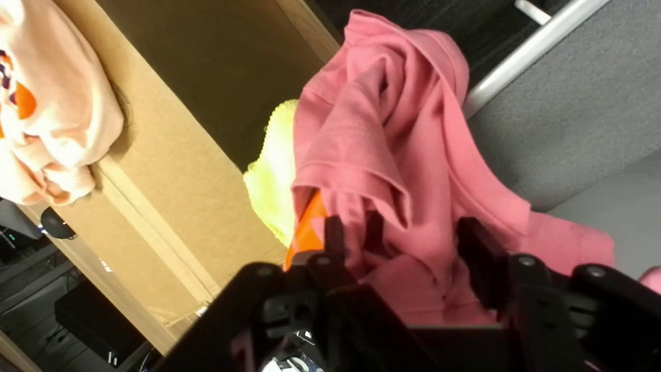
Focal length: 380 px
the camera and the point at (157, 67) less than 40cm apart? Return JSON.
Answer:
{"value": true}
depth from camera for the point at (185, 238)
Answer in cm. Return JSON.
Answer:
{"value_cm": 43.9}
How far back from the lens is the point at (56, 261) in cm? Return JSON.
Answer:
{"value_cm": 283.3}
